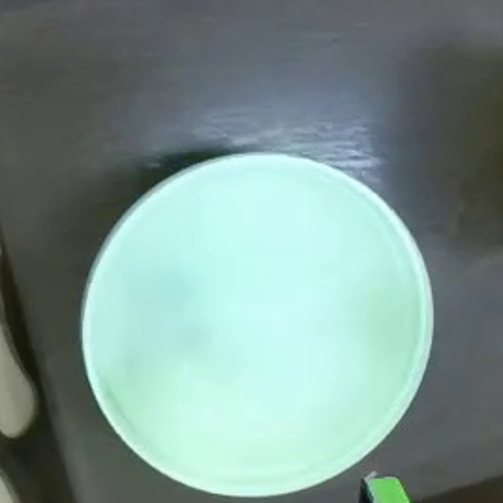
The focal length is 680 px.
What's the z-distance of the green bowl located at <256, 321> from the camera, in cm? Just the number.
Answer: 26.2
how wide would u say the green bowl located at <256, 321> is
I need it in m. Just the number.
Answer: 0.116
